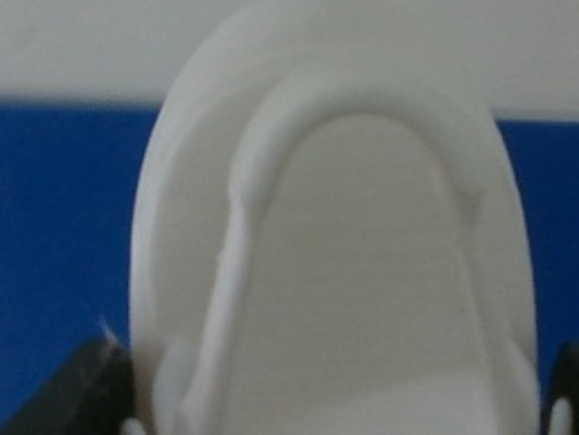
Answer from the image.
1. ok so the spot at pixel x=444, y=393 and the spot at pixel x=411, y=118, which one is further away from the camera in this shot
Out of the spot at pixel x=444, y=393 and the spot at pixel x=411, y=118, the one further from the camera is the spot at pixel x=411, y=118.
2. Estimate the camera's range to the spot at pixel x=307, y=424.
The z-distance from the camera to the spot at pixel x=307, y=424 is 12.4 centimeters.
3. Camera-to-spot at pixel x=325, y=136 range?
The spot at pixel x=325, y=136 sits 13.3 centimeters from the camera.
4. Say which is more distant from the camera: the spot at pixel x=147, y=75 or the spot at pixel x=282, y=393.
Of the spot at pixel x=147, y=75 and the spot at pixel x=282, y=393, the more distant from the viewpoint is the spot at pixel x=147, y=75.
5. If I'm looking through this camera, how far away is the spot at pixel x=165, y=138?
From the viewpoint of this photo, the spot at pixel x=165, y=138 is 17.7 centimeters away.
